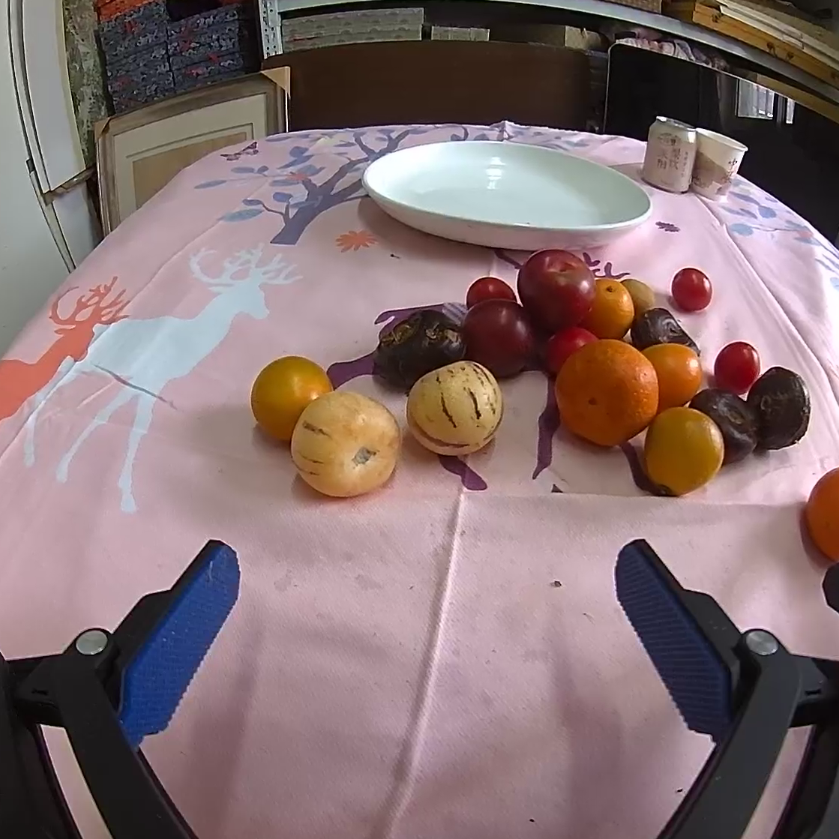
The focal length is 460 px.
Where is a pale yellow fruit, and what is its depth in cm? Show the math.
Pixel: (343, 439)
Edges: (295, 428), (396, 462)
Span in pixels = √((396 − 295)² + (462 − 428)²) = 107 px
True span ≈ 4.1 cm
Depth = focal length × true span / span in pixels = 460 × 4.1 / 107 = 17.6 cm
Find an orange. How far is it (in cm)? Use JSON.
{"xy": [605, 385], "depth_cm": 17.9}
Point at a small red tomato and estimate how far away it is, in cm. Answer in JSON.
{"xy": [693, 287], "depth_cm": 26.9}
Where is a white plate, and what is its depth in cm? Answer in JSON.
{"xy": [480, 192], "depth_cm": 40.0}
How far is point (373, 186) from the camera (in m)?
0.349
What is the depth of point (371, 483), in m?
0.176
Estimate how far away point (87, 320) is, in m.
0.270
